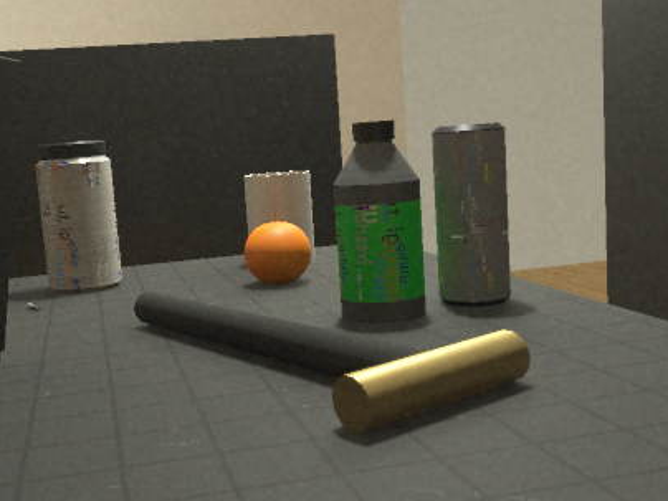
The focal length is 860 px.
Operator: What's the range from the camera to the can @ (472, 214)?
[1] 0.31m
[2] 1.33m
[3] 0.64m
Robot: 3
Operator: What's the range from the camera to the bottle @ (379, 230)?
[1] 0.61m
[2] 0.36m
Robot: 1
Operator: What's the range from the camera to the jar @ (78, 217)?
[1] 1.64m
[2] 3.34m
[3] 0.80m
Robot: 3
